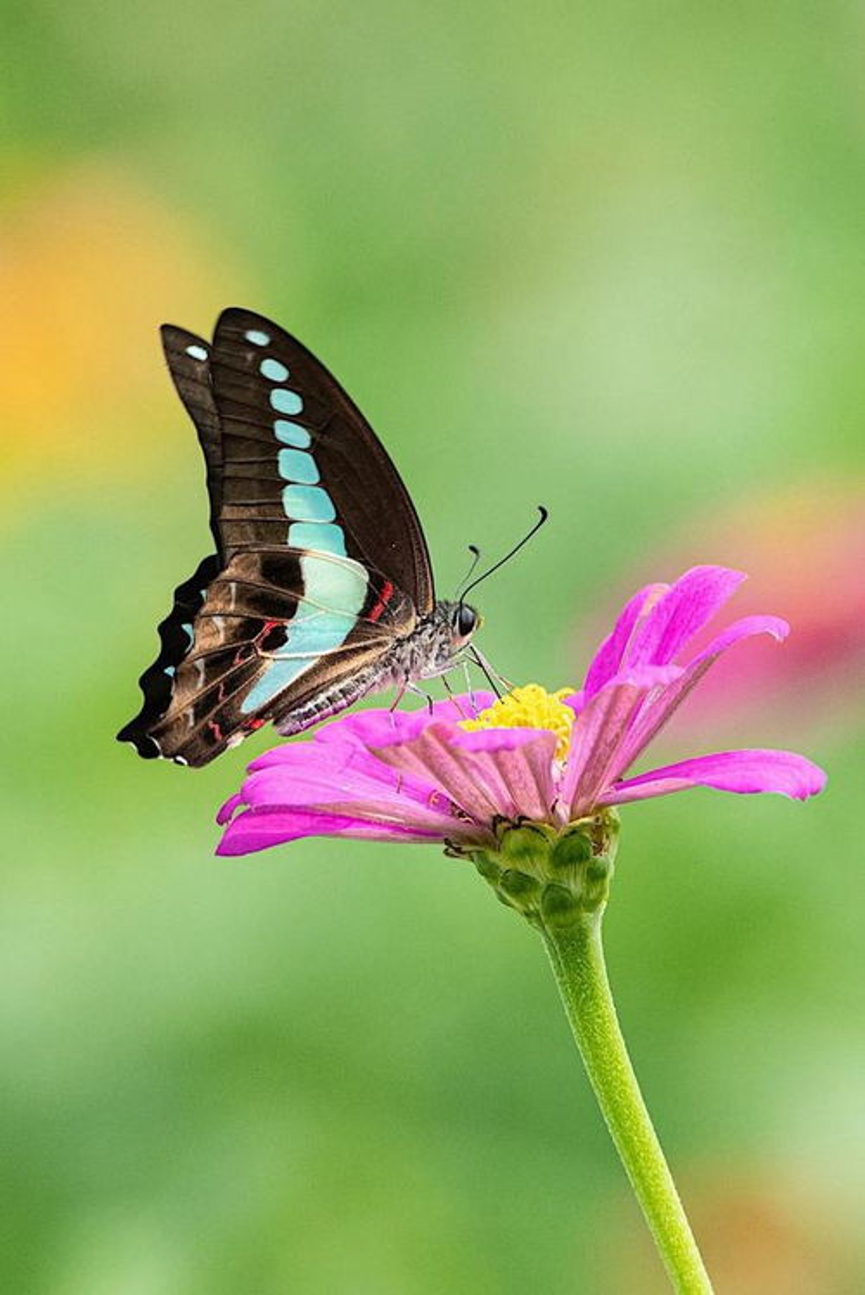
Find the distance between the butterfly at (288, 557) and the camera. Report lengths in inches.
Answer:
12
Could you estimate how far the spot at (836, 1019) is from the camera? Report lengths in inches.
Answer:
16
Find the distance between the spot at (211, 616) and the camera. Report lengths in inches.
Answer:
12
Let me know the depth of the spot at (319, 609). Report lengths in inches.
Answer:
12
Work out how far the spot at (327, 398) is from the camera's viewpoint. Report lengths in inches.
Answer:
12
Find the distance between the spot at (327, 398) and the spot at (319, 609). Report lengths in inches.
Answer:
1
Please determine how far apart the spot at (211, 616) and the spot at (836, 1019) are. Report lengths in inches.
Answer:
6
